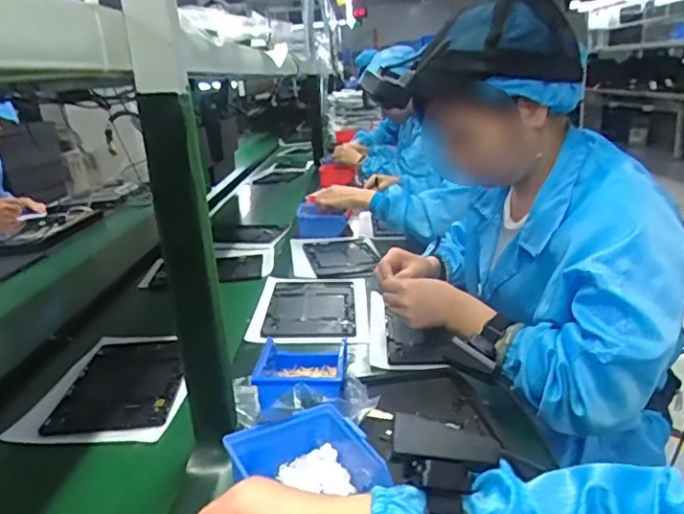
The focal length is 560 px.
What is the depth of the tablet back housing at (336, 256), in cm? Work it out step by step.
Edge pixels: (308, 261), (380, 257)
Actual span: about 16.4 cm
Apparent span = sqrt((380 - 308)^2 + (261 - 257)^2) = 72 px
Distance from the camera = focal length * actual span / apparent span = 560 * 16.4 / 72 = 127.6 cm
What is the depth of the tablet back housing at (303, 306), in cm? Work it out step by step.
Edge pixels: (265, 315), (355, 314)
Actual span: about 16.2 cm
Apparent span = sqrt((355 - 265)^2 + (315 - 314)^2) = 90 px
Distance from the camera = focal length * actual span / apparent span = 560 * 16.2 / 90 = 100.8 cm
